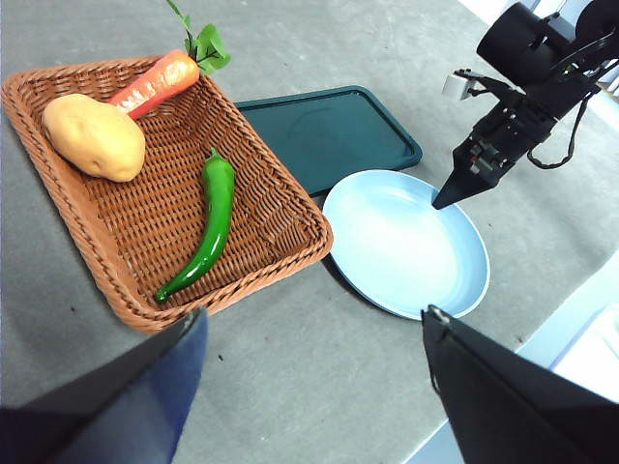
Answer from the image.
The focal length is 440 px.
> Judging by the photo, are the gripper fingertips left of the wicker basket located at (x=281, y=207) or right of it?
right
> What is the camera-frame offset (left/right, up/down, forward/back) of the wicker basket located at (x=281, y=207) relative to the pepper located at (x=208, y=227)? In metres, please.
right 0.064, up 0.020 and forward 0.030
